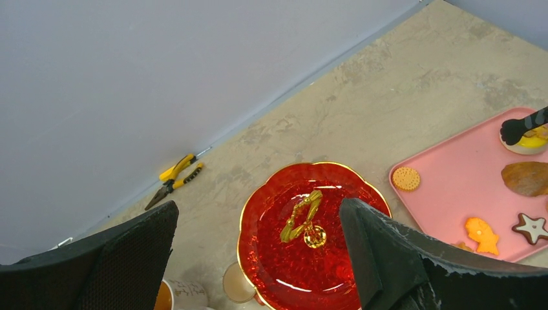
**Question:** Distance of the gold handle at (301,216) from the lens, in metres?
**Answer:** 0.300

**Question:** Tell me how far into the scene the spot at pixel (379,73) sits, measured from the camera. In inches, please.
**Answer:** 25.5

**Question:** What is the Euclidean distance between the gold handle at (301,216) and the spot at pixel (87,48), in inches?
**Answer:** 16.2

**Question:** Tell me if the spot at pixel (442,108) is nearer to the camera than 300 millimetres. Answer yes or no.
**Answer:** No

